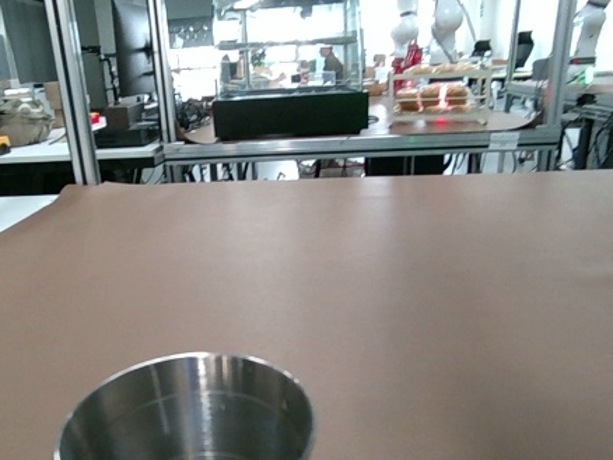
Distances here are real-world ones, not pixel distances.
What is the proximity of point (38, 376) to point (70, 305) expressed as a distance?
0.143m

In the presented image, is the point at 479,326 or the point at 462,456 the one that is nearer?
the point at 462,456

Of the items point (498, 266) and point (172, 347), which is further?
point (498, 266)

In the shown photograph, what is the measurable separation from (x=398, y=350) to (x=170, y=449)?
0.320 m

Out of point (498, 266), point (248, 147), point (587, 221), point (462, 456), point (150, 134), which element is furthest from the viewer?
point (150, 134)

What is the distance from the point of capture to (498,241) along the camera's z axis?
0.717 m

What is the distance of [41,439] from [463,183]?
85.7cm

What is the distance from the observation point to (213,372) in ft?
0.543

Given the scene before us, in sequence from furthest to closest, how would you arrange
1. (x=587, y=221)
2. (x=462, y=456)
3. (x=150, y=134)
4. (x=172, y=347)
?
(x=150, y=134) → (x=587, y=221) → (x=172, y=347) → (x=462, y=456)

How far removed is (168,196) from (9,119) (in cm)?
118.1

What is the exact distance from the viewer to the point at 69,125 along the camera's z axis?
1062 millimetres

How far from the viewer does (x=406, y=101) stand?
1909 mm

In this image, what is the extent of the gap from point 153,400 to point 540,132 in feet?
5.584

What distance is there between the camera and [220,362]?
0.166 meters

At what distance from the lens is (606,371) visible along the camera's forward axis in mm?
425

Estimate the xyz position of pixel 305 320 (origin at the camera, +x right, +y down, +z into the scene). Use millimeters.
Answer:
(-2, 87, 512)

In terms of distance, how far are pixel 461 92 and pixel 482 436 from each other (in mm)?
1716

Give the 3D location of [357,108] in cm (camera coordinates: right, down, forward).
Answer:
(15.0, -36.7, 170.6)

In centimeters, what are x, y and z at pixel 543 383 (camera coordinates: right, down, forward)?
(17.4, 11.4, 40.9)

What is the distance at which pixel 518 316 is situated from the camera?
516 millimetres

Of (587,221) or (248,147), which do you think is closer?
(587,221)

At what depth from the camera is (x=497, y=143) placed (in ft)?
5.500

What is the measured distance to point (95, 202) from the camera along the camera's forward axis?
0.985 m
